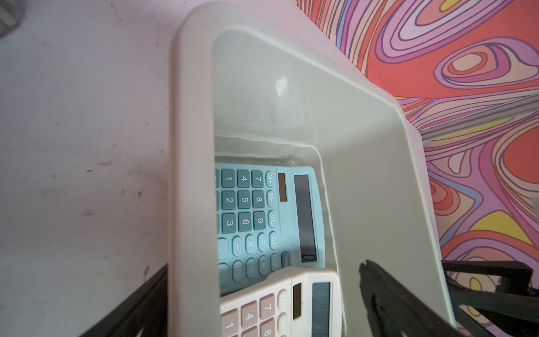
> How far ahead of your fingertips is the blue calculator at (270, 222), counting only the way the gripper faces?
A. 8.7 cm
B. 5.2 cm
A
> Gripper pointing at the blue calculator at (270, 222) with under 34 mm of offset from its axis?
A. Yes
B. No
B
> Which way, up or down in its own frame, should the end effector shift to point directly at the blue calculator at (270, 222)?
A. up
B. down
B
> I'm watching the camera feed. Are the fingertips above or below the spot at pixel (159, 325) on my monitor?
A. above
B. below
A
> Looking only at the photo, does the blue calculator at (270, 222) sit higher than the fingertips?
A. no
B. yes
B
